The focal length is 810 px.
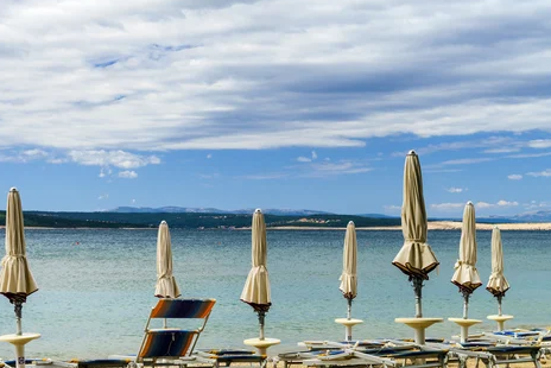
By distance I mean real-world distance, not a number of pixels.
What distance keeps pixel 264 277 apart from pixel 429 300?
20.0 metres

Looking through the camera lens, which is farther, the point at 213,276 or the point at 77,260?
the point at 77,260

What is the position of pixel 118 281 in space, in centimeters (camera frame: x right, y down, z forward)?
(-743, 463, 3825)

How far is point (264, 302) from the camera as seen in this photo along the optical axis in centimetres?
1008

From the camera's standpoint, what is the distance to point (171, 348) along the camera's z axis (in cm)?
996

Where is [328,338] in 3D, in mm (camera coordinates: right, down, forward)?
(1166, 3421, 17904)

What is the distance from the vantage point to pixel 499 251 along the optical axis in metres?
14.1

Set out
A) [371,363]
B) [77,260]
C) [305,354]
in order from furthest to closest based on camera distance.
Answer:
[77,260], [305,354], [371,363]

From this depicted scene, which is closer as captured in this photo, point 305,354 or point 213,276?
point 305,354

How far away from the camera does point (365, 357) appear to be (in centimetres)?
794

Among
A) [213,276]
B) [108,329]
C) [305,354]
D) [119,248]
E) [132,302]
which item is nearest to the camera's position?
[305,354]

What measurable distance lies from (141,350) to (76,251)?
65.1 metres

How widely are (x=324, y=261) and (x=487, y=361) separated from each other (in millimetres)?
47119

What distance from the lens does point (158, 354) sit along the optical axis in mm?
9935

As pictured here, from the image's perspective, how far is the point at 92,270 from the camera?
4693 centimetres

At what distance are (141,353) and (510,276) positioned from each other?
36962mm

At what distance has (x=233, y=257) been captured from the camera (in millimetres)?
63063

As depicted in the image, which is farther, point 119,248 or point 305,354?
point 119,248

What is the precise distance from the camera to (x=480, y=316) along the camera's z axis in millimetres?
23686

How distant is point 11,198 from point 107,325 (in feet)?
40.5

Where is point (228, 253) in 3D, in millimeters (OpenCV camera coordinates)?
(-3971, 5886, 68771)

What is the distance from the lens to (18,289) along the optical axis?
896 centimetres

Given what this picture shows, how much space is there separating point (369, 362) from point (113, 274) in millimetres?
36761
